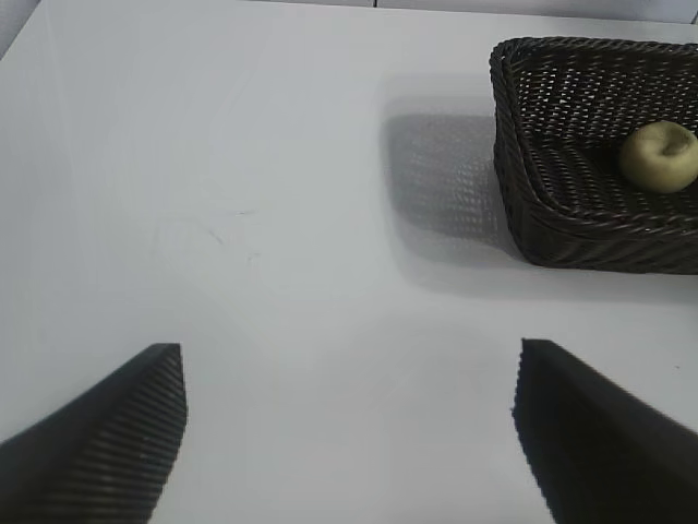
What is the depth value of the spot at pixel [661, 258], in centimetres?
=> 39.4 centimetres
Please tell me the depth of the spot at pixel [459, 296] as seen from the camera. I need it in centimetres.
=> 39.6 centimetres
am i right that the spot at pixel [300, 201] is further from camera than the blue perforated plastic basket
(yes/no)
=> No blue perforated plastic basket in this image
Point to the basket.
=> [545, 197]
